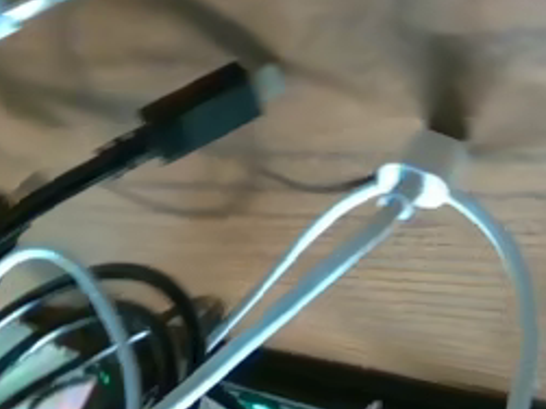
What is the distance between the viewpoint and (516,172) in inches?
5.04

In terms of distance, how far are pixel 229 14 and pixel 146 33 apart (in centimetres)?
2.5

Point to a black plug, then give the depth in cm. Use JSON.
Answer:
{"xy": [212, 105], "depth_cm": 12.8}

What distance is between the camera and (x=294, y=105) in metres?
0.14

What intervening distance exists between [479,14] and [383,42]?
1.7 cm

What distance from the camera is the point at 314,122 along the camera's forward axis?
14.2 centimetres

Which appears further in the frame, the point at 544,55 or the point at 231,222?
the point at 231,222

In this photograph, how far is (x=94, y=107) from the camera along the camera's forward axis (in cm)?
18.3

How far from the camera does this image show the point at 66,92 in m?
0.18

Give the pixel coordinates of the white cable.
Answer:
(405, 186)

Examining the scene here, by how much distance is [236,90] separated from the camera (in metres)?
0.13

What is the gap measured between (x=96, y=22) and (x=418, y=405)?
0.645 ft

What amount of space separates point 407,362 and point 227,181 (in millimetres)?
111

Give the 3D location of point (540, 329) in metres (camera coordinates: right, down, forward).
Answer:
(0.067, 0.032, 0.182)

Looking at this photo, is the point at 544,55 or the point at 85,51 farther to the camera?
the point at 85,51

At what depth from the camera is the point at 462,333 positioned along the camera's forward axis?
0.684ft

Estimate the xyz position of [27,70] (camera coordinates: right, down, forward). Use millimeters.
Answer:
(-65, -35, 182)

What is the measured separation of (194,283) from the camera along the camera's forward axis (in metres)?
0.30
